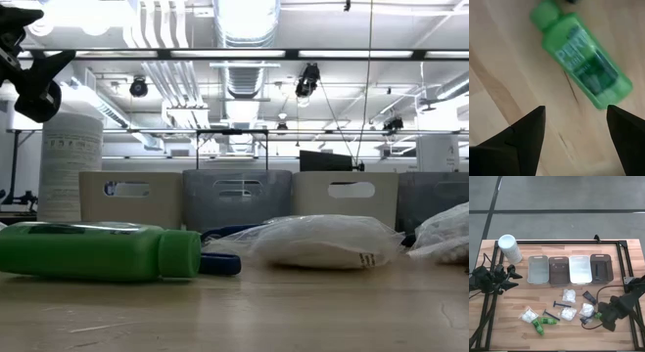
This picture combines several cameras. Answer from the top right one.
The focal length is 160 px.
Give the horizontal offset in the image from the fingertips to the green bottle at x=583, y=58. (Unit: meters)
0.003 meters to the right
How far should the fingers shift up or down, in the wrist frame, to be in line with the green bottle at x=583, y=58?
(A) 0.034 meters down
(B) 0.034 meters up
B
